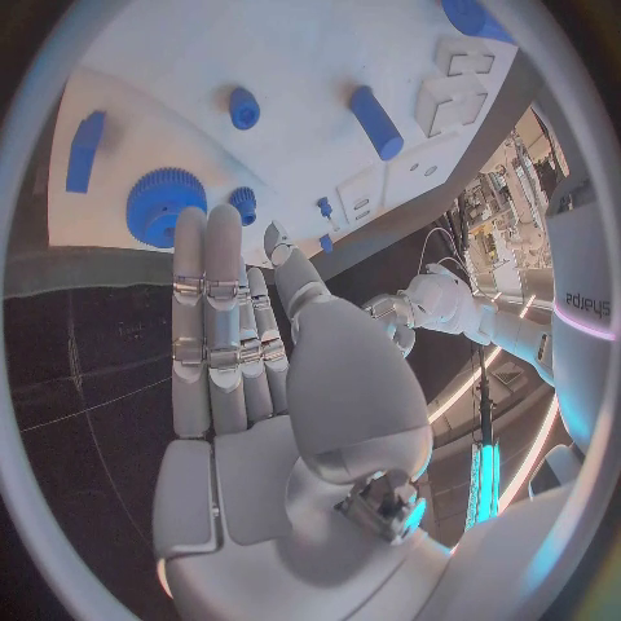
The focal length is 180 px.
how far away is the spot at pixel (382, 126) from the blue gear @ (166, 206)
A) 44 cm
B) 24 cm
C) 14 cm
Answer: C) 14 cm
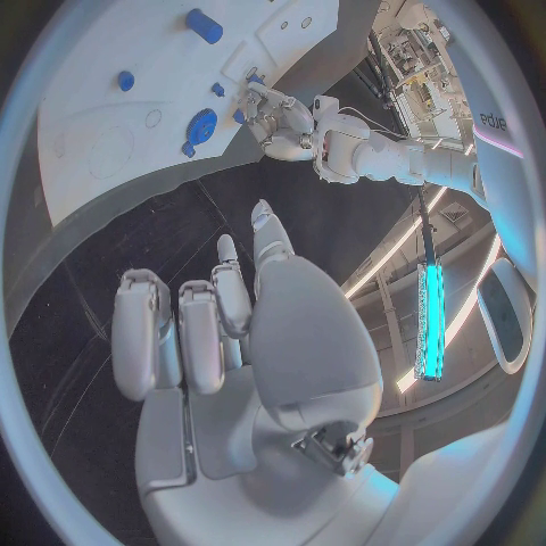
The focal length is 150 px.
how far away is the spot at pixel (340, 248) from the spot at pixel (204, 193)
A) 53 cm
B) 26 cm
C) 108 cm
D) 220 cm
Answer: C) 108 cm
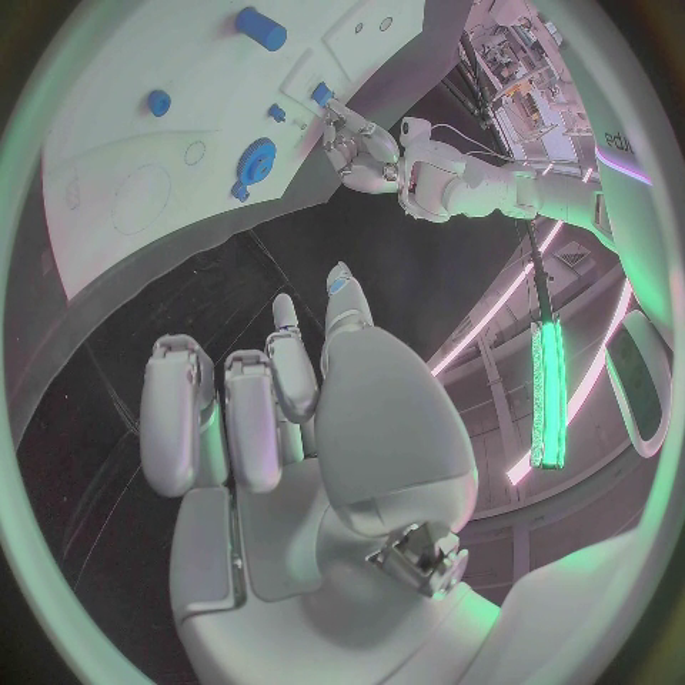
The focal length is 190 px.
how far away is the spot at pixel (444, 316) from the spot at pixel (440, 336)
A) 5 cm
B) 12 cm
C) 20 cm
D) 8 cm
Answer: B) 12 cm
